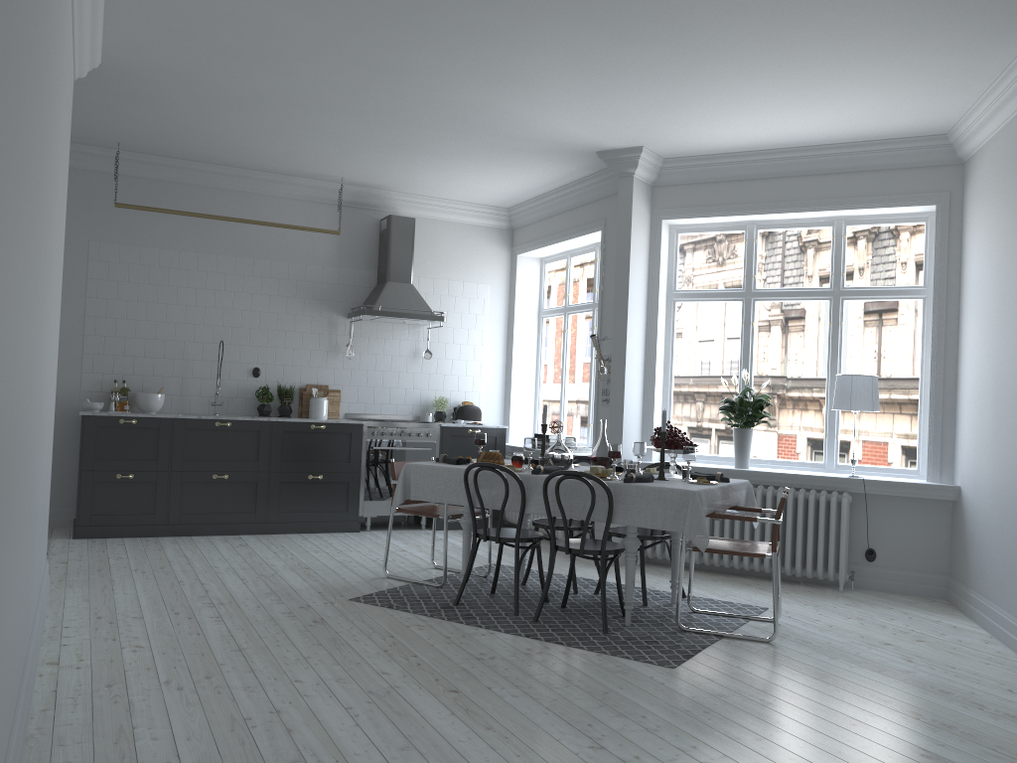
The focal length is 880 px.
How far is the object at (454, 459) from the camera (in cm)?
599.2
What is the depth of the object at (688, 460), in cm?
543.9
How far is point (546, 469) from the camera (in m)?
5.457
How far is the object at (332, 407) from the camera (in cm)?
861.8
